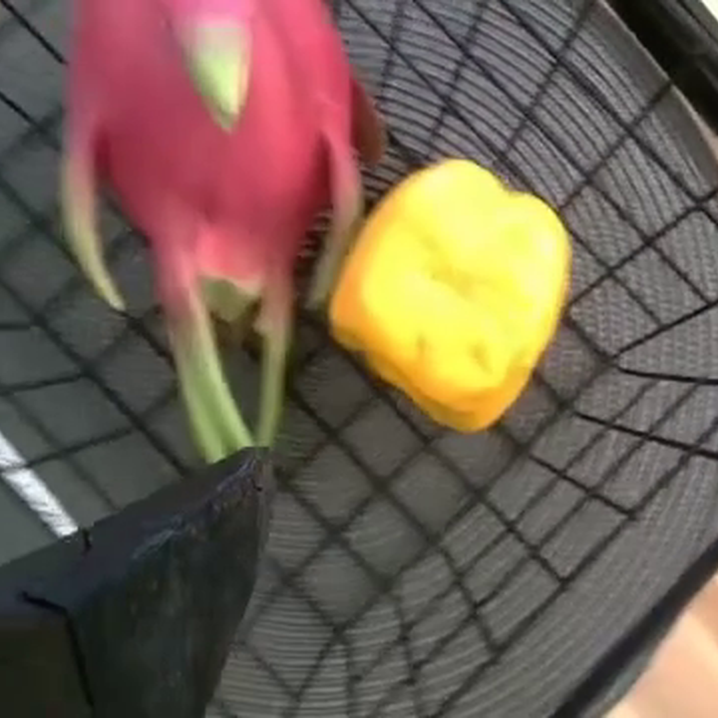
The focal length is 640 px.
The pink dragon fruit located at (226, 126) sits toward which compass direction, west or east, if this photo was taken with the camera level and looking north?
west
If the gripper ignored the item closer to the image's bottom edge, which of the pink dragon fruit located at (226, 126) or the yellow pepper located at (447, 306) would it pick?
the pink dragon fruit
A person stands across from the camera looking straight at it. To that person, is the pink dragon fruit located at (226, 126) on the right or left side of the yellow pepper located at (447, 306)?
right
